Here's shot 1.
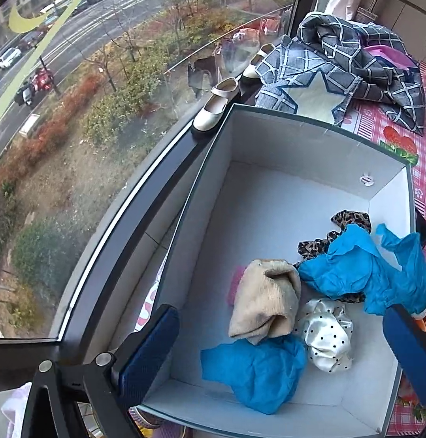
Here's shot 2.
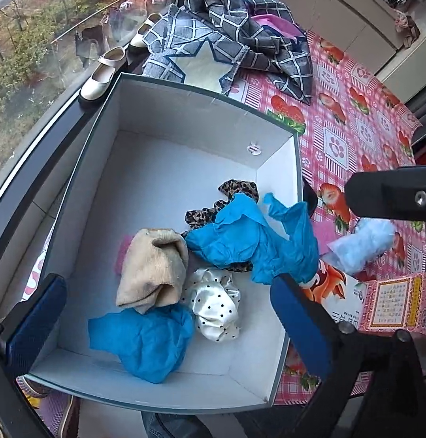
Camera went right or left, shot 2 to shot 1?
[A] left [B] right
[A]
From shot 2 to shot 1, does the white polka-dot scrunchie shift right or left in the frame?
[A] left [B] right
[B]
